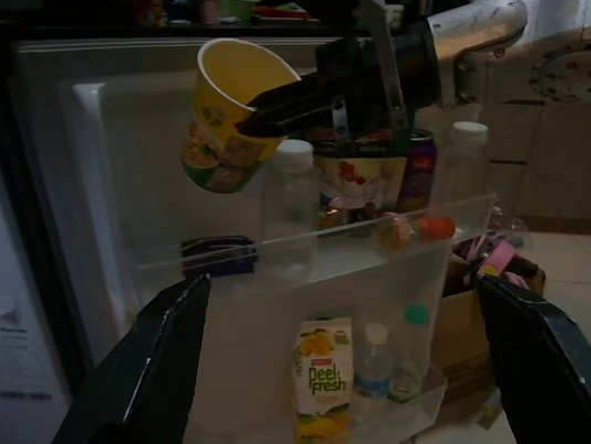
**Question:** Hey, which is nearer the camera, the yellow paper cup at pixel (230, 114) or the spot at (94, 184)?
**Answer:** The yellow paper cup at pixel (230, 114).

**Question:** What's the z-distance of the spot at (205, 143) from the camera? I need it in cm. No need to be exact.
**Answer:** 35 cm.

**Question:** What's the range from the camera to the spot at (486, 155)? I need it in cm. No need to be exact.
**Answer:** 49 cm.

